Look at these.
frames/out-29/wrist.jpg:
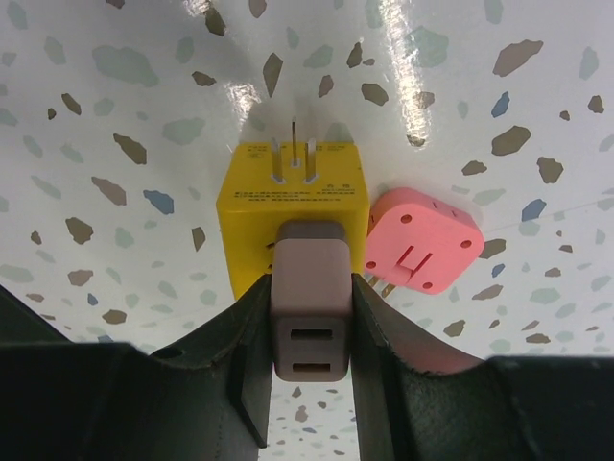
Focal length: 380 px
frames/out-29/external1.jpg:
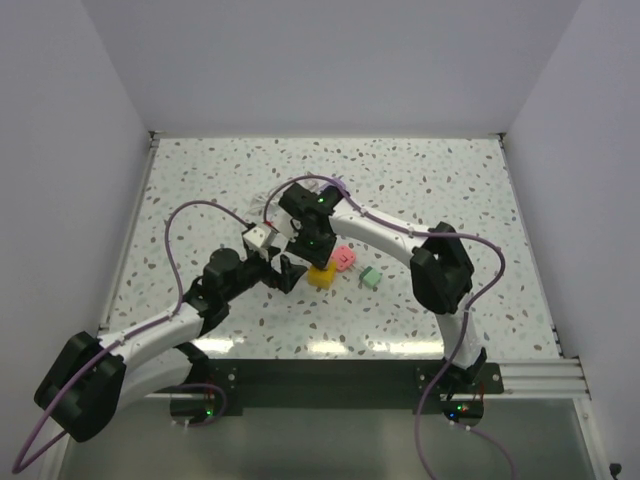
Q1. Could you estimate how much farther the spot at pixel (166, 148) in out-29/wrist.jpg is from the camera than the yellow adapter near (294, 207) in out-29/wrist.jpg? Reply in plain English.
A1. It's 4.6 cm farther away.

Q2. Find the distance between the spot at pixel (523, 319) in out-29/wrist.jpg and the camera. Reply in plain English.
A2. About 27.2 cm.

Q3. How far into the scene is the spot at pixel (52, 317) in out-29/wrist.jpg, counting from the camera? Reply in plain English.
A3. The camera is 26.7 cm from the spot at pixel (52, 317) in out-29/wrist.jpg.

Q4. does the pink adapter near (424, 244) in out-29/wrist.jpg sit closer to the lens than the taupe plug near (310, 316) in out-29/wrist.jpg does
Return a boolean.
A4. false

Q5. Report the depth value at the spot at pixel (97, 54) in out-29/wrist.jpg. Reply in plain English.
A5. Looks like 16.1 cm.

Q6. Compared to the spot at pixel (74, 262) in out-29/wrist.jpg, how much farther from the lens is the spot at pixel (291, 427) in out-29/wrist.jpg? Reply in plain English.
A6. About 13.7 cm further away.

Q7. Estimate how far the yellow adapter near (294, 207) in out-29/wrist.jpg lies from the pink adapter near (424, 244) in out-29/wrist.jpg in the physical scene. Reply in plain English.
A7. 9.5 cm or so.

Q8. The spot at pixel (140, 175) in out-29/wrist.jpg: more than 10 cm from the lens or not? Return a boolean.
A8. true

